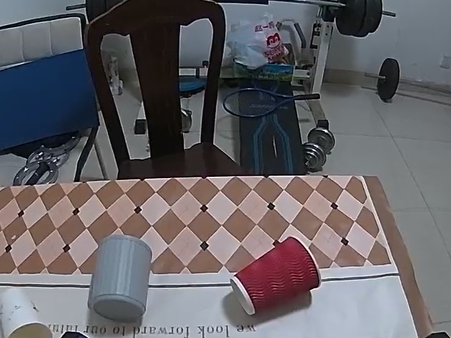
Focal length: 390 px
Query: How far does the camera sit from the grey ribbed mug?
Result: Roughly 49.4 cm.
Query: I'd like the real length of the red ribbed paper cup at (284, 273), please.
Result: 11.7 cm.
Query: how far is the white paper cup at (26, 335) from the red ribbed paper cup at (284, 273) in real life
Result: That's roughly 38.0 cm.
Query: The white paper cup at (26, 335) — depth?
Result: 46.2 cm from the camera.
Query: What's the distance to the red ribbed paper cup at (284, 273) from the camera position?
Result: It's about 53.1 cm away.
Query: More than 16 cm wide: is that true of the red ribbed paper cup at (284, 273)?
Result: No.
